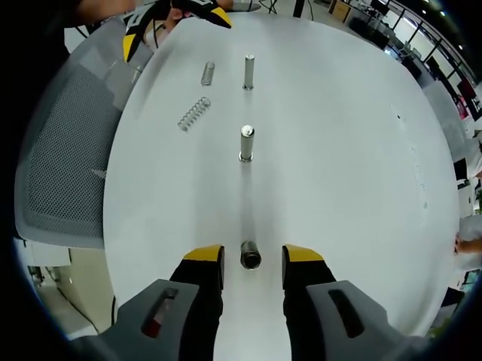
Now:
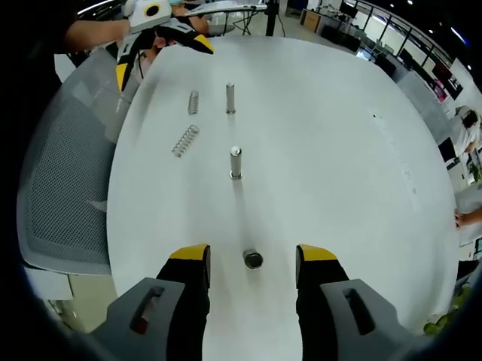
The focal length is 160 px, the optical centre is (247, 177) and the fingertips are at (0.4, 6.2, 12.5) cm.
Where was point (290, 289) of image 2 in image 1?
[279, 289]
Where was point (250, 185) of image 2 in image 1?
[260, 168]
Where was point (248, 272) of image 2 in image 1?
[244, 268]
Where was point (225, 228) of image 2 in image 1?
[228, 214]
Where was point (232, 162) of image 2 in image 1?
[242, 143]
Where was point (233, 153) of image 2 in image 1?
[245, 133]
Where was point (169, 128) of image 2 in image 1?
[178, 99]
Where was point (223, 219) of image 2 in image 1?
[227, 203]
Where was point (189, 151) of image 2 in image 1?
[196, 125]
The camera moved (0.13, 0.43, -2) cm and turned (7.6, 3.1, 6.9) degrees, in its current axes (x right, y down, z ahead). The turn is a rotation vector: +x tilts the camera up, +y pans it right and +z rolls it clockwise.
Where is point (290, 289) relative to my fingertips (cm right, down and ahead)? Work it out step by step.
In image 1: (279, 289)
Lens distortion: too large to triangulate
Depth ≈ 15.1 cm
Right of the camera ≈ 5.1 cm
Down from the camera ≈ 13.3 cm
From the fingertips = (right, down, depth) - fingertips = (5.1, 13.3, 15.1) - (0.4, 6.2, 12.5) = (4.7, 7.1, 2.6) cm
Would closing now pinch that exact spot? no
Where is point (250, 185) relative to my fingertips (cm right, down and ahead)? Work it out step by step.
In image 1: (260, 168)
Lens distortion: small
Corrected for the turn = (260, 168) rotated by (-7.6, -3.1, -6.9) degrees = (251, 188)
Parallax in y = 188 - 185 = 3 px, too small to triangulate
Depth ≈ 20.1 cm
Right of the camera = (x - centre x) × depth / focal length = (250 - 247) × 20.1 / 160 = 0.4 cm
Down from the camera = (y - centre y) × depth / focal length = (185 - 177) × 20.1 / 160 = 1.0 cm
From the fingertips = (right, down, depth) - fingertips = (0.4, 1.0, 20.1) - (0.4, 6.2, 12.5) = (0.0, -5.2, 7.6) cm
Would closing now pinch that exact spot? no
